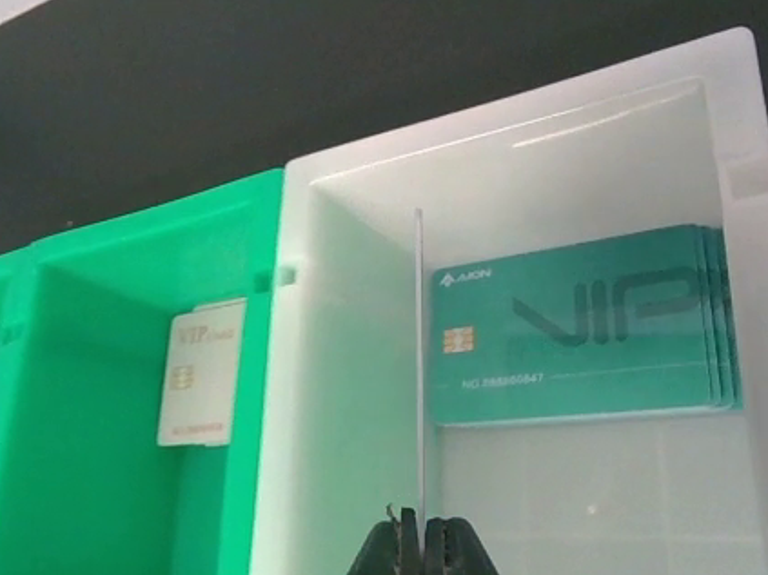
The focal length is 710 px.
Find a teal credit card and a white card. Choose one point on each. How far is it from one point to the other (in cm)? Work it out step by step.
Teal credit card: pixel (612, 325), depth ≈ 20.9 cm
White card: pixel (200, 380), depth ≈ 28.0 cm
Offset in the image plane ≈ 14.3 cm
Depth offset = 28.0 - 20.9 = 7.1 cm
Total distance = √(offset in the image plane² + depth offset²) = √(14.3² + 7.1²) = 16.0 cm
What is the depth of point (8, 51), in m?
0.516
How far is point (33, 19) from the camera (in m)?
0.508
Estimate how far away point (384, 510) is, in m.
0.200
